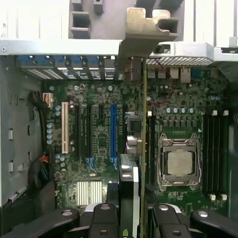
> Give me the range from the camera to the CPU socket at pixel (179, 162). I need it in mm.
Around 389 millimeters
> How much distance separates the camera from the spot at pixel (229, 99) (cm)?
Around 39.6 centimeters
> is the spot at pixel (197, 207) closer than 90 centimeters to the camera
Yes
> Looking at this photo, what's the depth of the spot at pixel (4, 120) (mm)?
Around 250 millimeters
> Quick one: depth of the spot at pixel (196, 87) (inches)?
Around 15.6 inches
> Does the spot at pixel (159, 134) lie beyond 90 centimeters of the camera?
No
